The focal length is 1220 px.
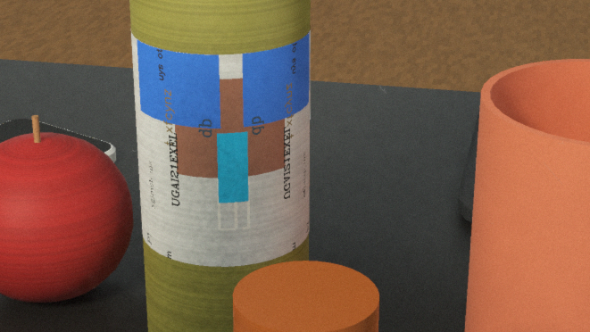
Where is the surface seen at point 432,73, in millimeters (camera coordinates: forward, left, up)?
(2729, -307, 207)

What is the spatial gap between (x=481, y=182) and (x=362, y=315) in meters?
0.170

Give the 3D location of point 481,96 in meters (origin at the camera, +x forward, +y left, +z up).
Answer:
(0.401, -0.061, 0.023)

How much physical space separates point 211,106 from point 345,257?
13.7cm

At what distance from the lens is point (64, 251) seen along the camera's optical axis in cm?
43.9

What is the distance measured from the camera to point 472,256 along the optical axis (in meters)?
0.419

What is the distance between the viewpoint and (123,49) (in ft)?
9.467

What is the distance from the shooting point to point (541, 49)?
289.0 cm

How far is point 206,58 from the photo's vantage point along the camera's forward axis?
1.256ft

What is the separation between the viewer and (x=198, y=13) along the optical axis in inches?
14.87

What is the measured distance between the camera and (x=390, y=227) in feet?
1.740

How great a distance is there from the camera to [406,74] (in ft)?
8.935

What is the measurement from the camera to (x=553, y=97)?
43.8cm

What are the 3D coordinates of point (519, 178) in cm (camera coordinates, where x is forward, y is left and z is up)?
(38.0, -7.0, -0.4)

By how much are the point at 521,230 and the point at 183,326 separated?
0.123 metres

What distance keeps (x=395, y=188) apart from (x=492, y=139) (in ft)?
0.590
